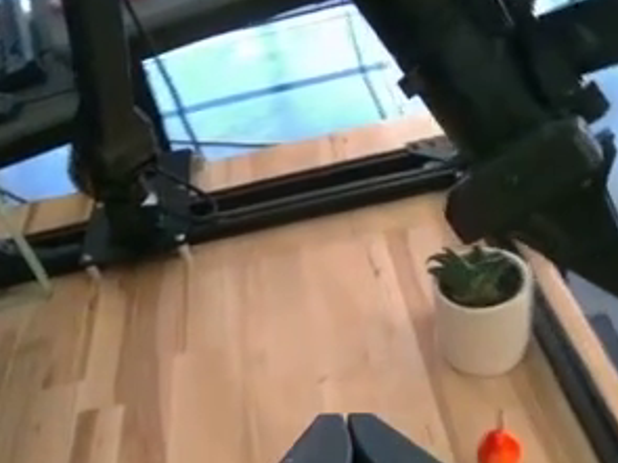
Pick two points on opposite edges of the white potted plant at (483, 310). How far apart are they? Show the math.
Real size ~ 7.2 cm
Opposite edges: (436, 316), (532, 305)
Size in pixels = sqrt((532 - 436)**2 + (316 - 305)**2) = 97 px
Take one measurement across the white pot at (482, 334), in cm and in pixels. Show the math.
Real size ~ 7.2 cm
Opposite edges: (436, 314), (531, 314)
Size in pixels = 531 - 436 = 95 px
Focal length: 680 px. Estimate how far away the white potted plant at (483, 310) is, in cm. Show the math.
Distance = focal length * real size / size in pixels = 680 * 7.2 / 97 = 50.5 cm
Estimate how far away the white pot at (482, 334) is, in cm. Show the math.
Distance = focal length * real size / size in pixels = 680 * 7.2 / 95 = 51.5 cm
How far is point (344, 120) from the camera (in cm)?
274.5
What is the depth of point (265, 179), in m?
0.816
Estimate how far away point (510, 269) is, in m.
0.521
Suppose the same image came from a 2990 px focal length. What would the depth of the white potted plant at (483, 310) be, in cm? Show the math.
Distance = focal length * real size / size in pixels = 2990 * 7.2 / 97 = 221.9 cm
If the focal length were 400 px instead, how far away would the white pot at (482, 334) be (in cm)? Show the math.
Distance = focal length * real size / size in pixels = 400 * 7.2 / 95 = 30.3 cm
